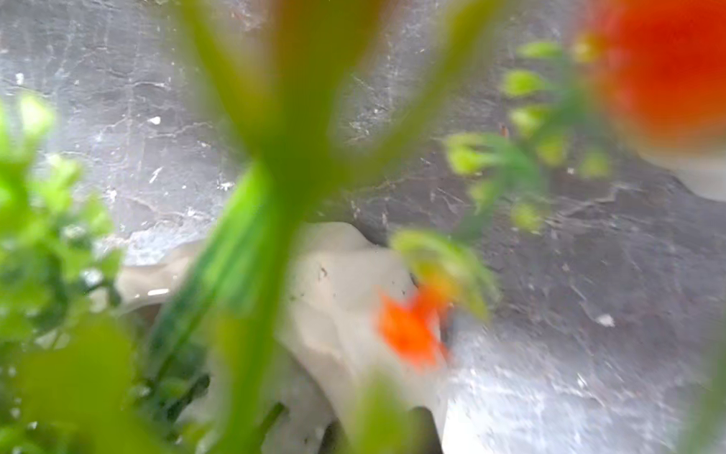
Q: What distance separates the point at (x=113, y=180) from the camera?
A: 20.2cm
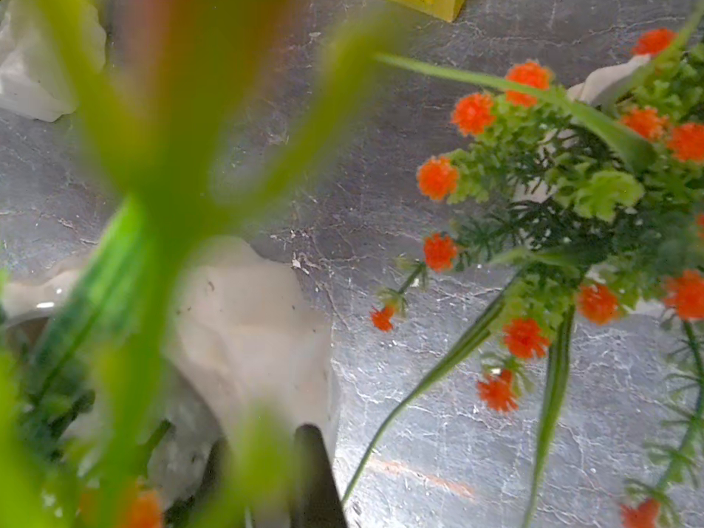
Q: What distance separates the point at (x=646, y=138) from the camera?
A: 11.7cm
